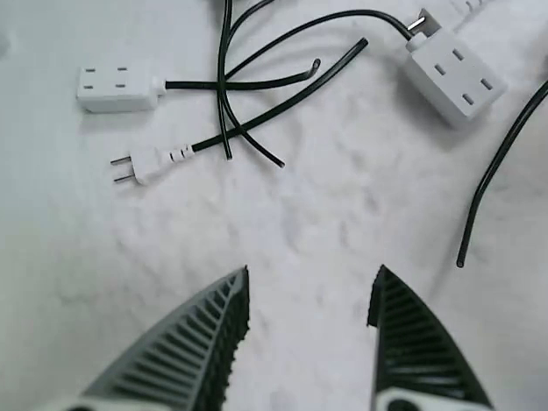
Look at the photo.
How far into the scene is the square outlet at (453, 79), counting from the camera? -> roughly 8.3 in
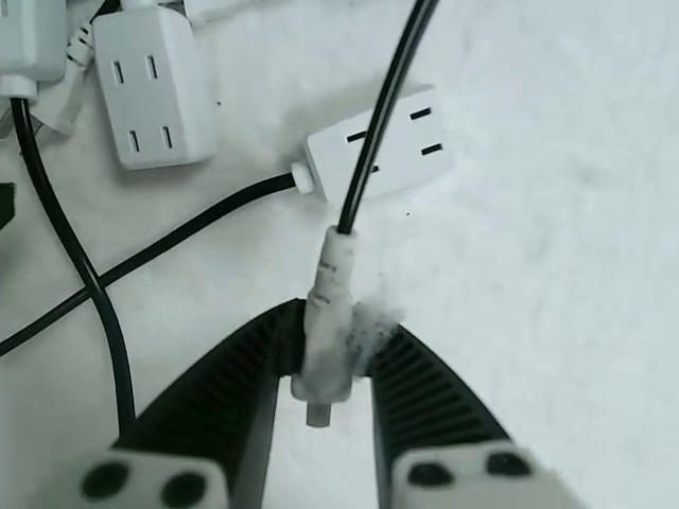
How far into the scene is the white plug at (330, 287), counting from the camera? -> roughly 4.4 in
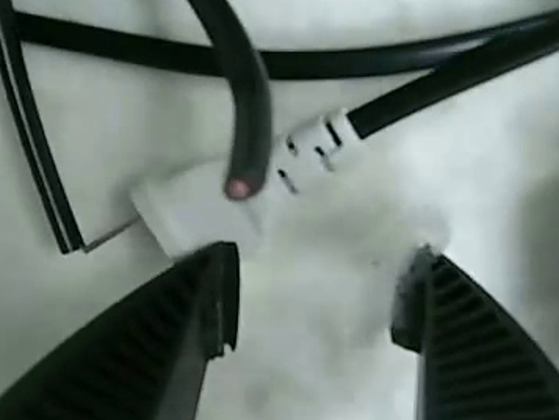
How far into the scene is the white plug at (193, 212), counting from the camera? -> roughly 5.1 in
